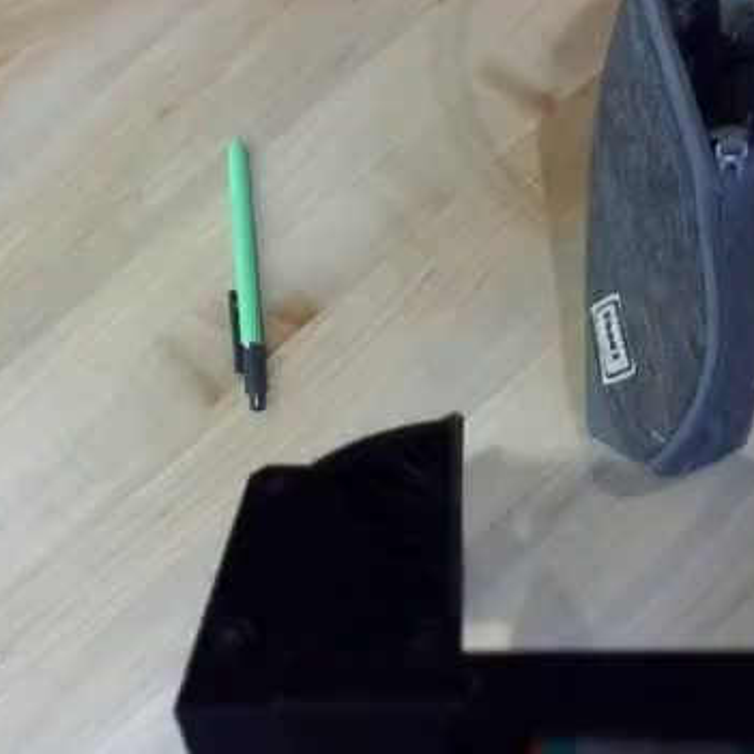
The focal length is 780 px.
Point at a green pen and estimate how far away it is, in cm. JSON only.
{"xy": [243, 271], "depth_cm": 39.9}
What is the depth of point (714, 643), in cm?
35.7
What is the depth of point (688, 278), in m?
0.301
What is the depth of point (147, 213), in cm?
41.7
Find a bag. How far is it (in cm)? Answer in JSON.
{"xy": [705, 261], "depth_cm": 29.6}
